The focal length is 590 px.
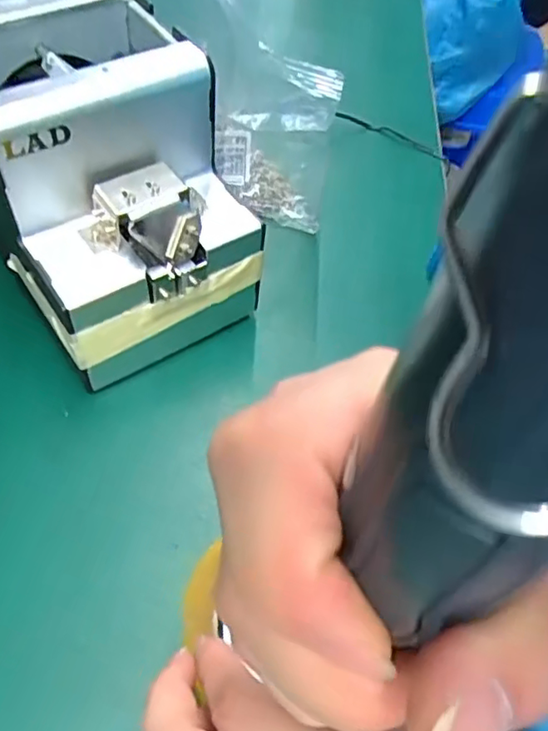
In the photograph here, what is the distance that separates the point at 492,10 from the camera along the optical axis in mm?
1053

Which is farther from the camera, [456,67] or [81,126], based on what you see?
[456,67]

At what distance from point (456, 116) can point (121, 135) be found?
1052 mm

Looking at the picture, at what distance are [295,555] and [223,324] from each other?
319 millimetres

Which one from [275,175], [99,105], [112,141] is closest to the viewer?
[99,105]

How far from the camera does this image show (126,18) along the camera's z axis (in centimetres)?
36.9

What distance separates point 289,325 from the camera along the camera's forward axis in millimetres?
436

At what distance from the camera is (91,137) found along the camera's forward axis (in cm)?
32.6

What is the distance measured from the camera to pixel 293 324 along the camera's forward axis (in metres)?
0.439

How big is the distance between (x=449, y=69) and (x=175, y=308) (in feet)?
3.261

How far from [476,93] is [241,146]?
90.2 cm

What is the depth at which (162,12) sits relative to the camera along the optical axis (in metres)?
0.434

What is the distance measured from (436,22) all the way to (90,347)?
0.986m

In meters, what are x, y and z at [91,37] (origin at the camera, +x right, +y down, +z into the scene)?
(-0.108, -0.192, 0.365)

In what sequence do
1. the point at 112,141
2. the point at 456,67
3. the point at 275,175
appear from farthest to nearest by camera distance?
the point at 456,67 → the point at 275,175 → the point at 112,141

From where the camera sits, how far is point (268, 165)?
1.625ft

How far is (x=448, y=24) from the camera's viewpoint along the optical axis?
1.055 meters

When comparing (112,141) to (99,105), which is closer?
(99,105)

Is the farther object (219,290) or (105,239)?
(219,290)

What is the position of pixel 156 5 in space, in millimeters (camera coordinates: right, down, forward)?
(-82, -248, 431)

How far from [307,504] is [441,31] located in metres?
1.168

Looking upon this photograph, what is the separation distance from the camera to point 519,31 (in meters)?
1.153

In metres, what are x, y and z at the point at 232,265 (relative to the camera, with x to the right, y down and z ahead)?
(-0.025, -0.058, 0.357)
